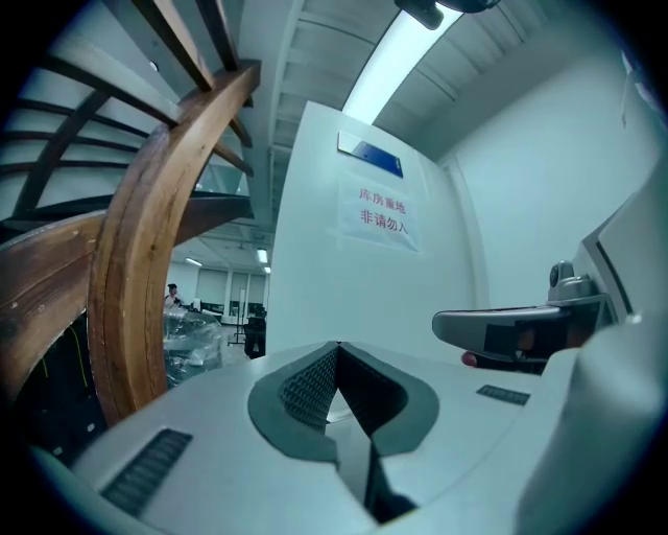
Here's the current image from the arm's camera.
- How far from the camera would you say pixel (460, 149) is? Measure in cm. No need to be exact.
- approximately 66 centimetres
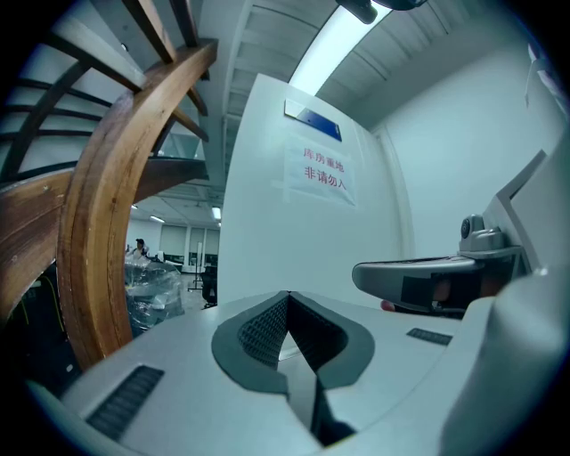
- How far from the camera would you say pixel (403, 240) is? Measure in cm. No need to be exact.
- approximately 61 centimetres
